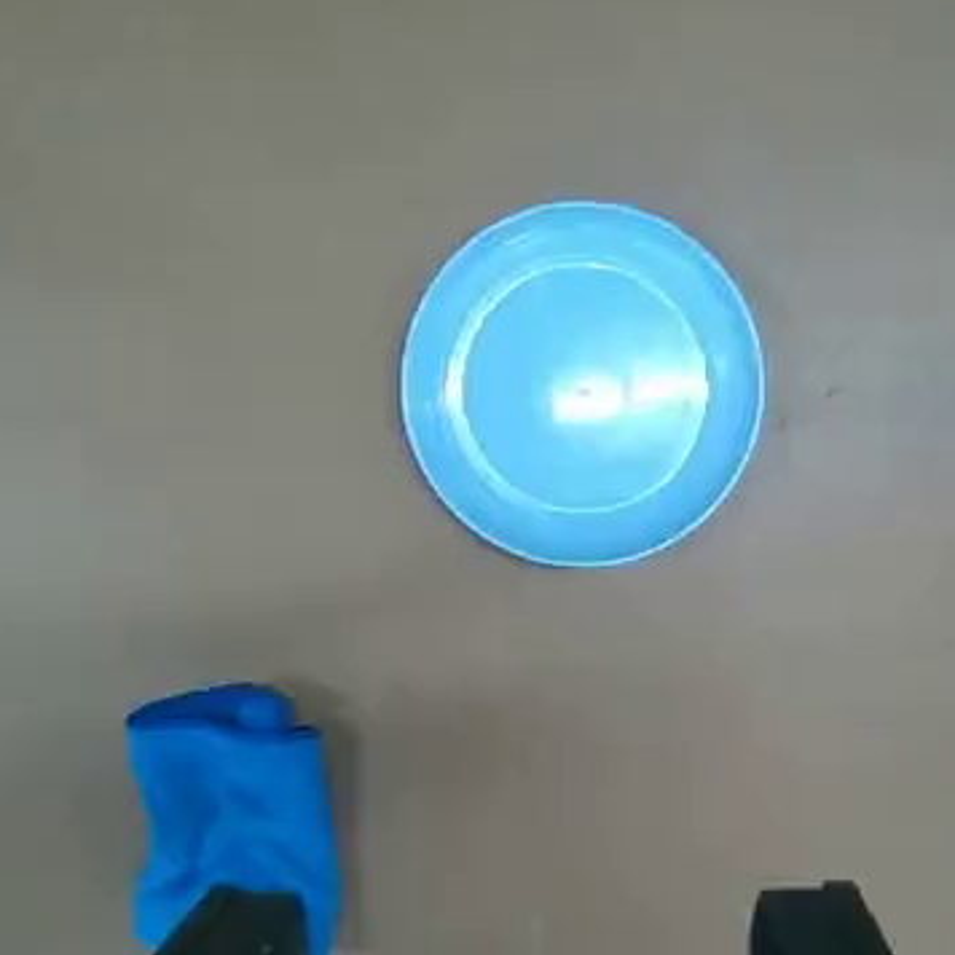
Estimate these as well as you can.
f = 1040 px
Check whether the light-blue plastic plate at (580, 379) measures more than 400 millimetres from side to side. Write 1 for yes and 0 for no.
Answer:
0
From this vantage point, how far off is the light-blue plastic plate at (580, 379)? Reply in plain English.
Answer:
The range from the camera to the light-blue plastic plate at (580, 379) is 582 millimetres.
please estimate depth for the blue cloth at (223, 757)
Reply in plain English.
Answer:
Along the camera's viewing axis, the blue cloth at (223, 757) is 573 millimetres out.
